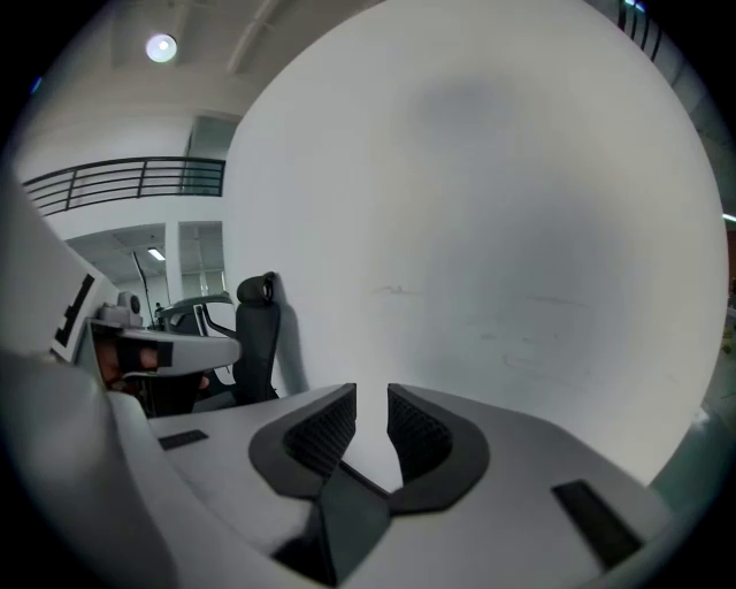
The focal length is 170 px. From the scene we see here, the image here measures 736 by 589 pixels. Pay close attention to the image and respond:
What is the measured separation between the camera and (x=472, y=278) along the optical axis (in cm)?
27.7

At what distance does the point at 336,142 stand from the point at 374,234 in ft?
1.137

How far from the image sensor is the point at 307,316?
645 millimetres

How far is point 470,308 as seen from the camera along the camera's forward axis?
11.26 inches

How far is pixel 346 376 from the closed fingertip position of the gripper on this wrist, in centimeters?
49.1

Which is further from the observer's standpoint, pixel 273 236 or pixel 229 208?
pixel 229 208

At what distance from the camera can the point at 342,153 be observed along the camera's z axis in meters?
0.411

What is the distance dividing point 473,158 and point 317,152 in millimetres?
504

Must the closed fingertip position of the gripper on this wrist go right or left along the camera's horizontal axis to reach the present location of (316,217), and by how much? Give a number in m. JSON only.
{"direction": "left", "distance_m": 0.176}

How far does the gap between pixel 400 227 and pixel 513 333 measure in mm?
295

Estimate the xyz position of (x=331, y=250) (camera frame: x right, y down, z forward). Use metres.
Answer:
(-0.122, -0.146, 0.497)

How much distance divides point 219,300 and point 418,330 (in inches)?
68.30

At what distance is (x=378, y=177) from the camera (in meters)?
0.357

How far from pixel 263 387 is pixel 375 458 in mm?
572

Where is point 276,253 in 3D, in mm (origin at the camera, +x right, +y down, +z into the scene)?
(-462, -218, 755)

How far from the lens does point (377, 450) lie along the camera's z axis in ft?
1.652

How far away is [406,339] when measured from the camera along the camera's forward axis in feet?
1.251

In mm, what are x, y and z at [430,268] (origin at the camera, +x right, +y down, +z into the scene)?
(113, -59, 324)

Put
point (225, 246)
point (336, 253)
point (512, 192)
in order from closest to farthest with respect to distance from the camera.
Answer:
point (512, 192) → point (336, 253) → point (225, 246)

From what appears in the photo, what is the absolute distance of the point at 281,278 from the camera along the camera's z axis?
0.753 metres

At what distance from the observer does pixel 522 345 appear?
23.3cm

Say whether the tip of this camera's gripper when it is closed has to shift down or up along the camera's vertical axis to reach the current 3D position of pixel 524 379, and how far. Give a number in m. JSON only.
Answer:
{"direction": "down", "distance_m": 0.089}

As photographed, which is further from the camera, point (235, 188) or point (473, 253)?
point (235, 188)

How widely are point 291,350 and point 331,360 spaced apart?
0.335m

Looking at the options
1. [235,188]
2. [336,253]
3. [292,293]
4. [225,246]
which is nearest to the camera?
[336,253]

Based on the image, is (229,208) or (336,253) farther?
(229,208)

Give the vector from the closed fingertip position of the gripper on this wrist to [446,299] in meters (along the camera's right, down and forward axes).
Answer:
(0.147, -0.052, 0.206)
